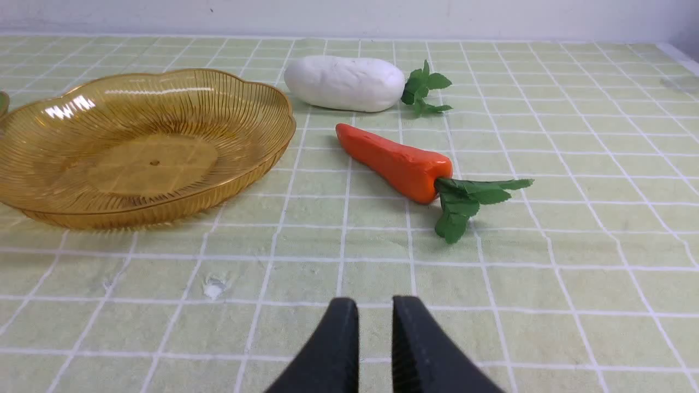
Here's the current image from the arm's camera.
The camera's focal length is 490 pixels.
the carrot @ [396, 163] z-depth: 392 millimeters.
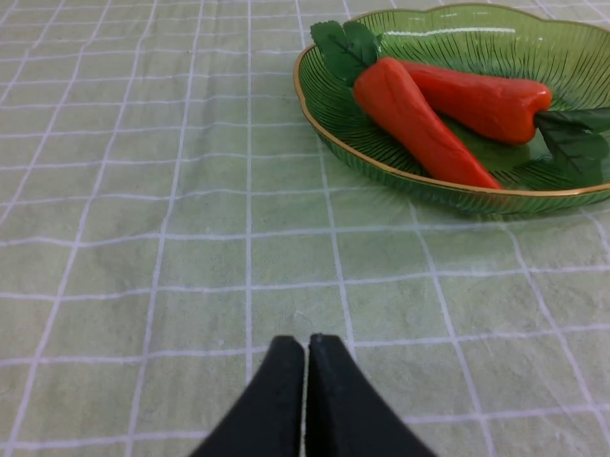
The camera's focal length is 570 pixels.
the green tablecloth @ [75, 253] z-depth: 314 millimeters.
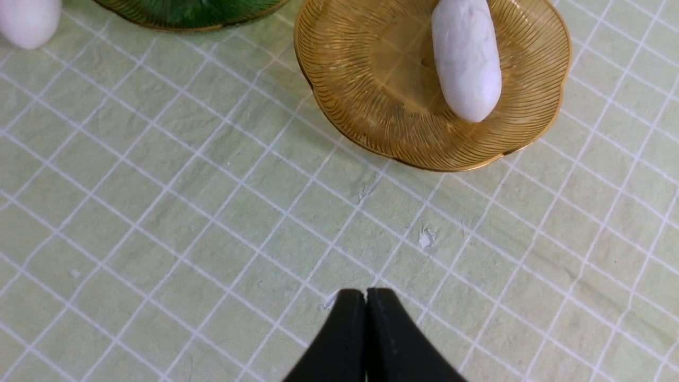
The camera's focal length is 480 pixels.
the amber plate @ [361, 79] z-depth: 455 millimeters.
